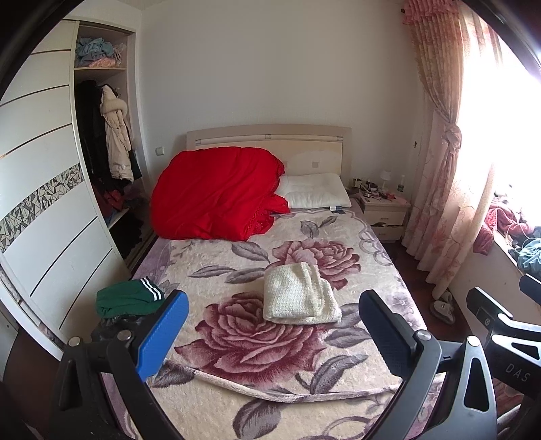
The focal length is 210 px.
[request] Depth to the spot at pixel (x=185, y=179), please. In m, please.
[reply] Depth: 1.210 m.
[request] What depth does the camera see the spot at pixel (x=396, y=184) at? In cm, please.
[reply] About 169.3 cm from the camera.
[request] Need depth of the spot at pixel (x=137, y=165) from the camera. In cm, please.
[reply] Roughly 154.9 cm from the viewpoint.
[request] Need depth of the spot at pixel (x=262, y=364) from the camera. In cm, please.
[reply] Depth: 52.8 cm.
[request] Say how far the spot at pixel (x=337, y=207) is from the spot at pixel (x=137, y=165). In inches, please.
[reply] About 69.6 in apart.
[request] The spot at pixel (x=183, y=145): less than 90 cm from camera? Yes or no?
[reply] no
